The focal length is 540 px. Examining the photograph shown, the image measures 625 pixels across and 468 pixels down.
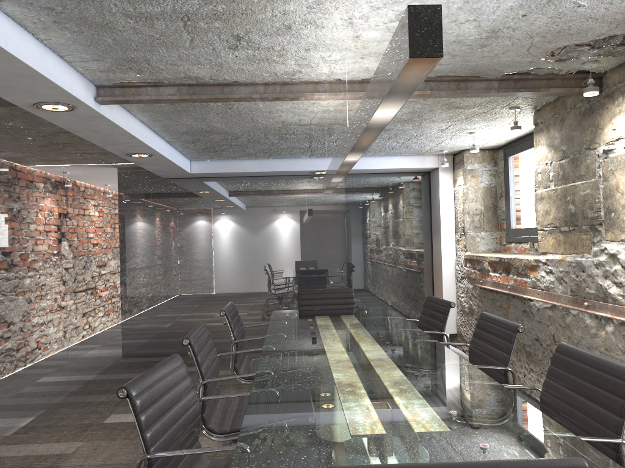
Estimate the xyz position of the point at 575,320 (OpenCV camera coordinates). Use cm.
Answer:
(166, 54, 341)

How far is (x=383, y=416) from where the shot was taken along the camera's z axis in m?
1.65

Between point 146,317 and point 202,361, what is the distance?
398 centimetres

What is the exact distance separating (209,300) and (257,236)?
0.91 meters

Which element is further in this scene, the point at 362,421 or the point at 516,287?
the point at 516,287

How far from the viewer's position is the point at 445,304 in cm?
349

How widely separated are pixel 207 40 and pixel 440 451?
191 centimetres

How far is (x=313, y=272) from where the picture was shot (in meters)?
6.25

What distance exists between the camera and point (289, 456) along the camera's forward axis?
136cm

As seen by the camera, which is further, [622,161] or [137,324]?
[137,324]

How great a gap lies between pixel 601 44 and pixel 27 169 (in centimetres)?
385

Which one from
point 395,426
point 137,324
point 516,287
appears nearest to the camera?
point 395,426

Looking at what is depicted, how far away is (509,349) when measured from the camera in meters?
2.48

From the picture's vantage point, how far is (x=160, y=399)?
5.76 ft

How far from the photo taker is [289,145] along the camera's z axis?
508 centimetres

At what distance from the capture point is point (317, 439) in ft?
4.82

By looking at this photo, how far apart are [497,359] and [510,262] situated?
1984 mm

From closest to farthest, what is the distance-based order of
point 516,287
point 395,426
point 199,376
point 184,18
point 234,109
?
point 395,426, point 184,18, point 199,376, point 234,109, point 516,287

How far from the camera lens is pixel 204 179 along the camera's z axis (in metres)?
6.21

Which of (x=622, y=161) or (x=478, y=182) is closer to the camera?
(x=622, y=161)

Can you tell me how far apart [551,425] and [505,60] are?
6.32 ft

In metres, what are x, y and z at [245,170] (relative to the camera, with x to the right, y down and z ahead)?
(-0.73, -0.68, 5.82)

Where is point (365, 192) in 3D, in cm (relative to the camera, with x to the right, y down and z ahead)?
(61, -48, 625)
